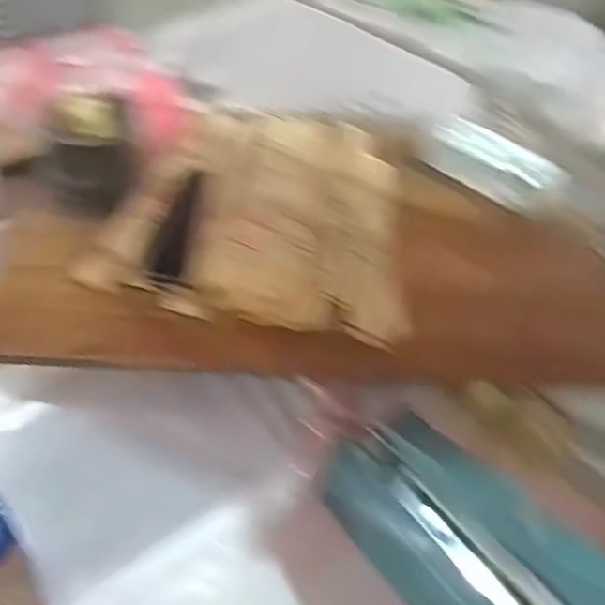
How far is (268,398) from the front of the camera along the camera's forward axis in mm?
610

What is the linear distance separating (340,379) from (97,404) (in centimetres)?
21.4

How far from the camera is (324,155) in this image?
27.74 inches

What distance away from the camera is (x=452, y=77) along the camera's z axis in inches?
61.87

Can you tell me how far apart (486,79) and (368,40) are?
0.297 meters

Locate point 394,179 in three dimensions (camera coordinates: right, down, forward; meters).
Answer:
(0.092, -0.128, 0.702)

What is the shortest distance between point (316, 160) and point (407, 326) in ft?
0.706

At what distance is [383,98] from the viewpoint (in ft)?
5.031

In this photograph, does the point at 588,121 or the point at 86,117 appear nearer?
the point at 86,117

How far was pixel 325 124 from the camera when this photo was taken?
2.471ft

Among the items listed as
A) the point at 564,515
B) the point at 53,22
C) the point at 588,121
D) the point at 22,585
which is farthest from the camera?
the point at 588,121

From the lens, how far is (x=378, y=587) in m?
0.563

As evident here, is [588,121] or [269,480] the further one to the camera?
[588,121]

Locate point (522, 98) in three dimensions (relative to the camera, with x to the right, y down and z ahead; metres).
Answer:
(0.493, -0.468, 1.568)

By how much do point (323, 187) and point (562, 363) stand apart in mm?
265

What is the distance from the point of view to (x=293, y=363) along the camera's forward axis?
0.606 metres

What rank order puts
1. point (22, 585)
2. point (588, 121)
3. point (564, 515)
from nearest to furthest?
point (22, 585) < point (564, 515) < point (588, 121)

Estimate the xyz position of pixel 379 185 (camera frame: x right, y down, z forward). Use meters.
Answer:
(0.076, -0.121, 0.691)

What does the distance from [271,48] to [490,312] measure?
1.100m

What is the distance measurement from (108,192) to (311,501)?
1.134 feet

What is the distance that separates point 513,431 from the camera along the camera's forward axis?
0.630 meters

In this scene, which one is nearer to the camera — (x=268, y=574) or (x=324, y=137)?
(x=268, y=574)

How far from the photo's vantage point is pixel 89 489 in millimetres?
550
